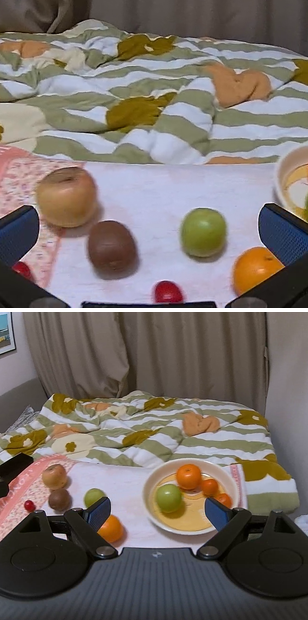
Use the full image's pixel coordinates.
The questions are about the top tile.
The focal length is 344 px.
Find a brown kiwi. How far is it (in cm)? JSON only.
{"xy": [112, 250], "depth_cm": 32.6}
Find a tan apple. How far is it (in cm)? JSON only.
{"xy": [67, 197], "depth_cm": 36.0}
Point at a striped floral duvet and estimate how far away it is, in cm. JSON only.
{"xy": [102, 95], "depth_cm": 96.8}
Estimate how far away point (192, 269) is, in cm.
34.6
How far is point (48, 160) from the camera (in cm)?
49.1
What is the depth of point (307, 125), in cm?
88.8
